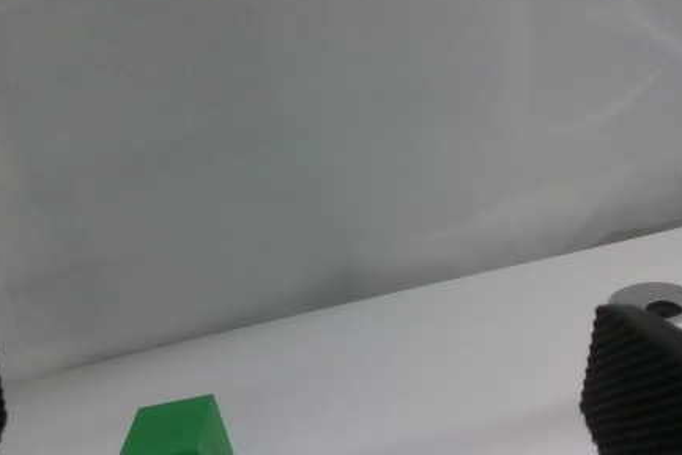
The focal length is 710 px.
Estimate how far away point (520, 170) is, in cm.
60.2
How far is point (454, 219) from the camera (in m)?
0.612
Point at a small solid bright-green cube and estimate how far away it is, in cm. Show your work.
Pixel: (178, 429)
Edge pixels: (133, 425), (222, 425)
Size in the image = 222 - 133 = 89 px
Real size ≈ 5.4 cm
Depth = focal length × real size / size in the image = 710 × 5.4 / 89 = 43.1 cm
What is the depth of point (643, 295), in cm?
50.1
